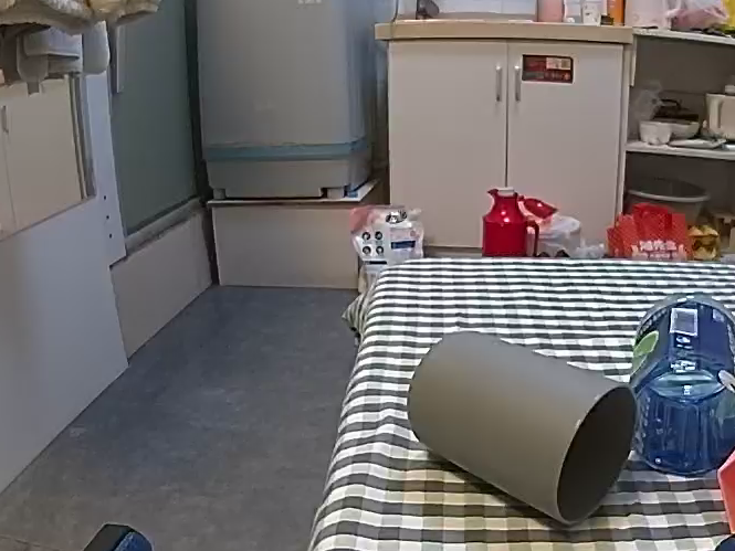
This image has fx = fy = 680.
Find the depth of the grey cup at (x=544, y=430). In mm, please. 292mm
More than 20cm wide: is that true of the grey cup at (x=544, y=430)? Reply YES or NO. NO
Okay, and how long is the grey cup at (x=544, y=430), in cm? 11.7cm
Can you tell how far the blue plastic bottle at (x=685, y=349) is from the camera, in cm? 34.5cm
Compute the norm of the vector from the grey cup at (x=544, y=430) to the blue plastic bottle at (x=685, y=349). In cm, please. 10.6cm
